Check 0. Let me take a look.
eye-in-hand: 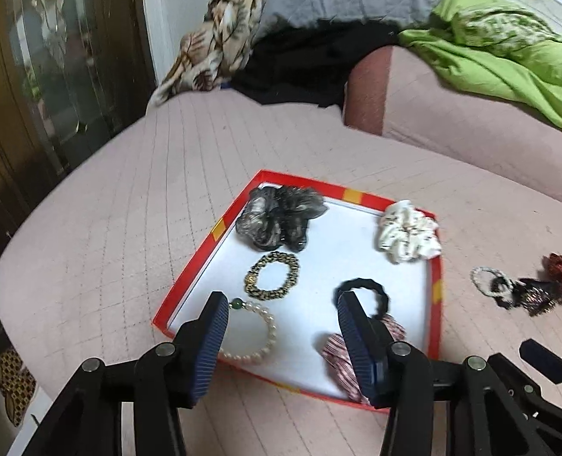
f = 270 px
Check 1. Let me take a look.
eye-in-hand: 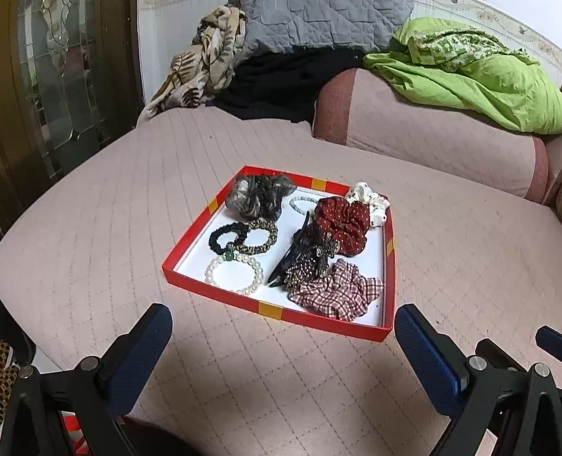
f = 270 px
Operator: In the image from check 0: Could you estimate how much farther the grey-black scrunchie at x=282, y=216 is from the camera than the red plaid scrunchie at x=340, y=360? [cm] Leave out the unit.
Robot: 9.5
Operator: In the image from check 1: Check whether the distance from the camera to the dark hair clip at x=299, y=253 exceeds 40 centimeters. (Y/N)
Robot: N
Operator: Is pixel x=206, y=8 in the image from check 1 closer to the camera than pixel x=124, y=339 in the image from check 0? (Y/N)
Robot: N
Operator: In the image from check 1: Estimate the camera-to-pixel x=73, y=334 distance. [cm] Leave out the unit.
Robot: 23.0
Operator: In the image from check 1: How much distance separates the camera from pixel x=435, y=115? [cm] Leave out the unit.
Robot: 59.1
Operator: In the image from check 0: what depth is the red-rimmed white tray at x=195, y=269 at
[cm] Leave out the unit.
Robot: 28.3
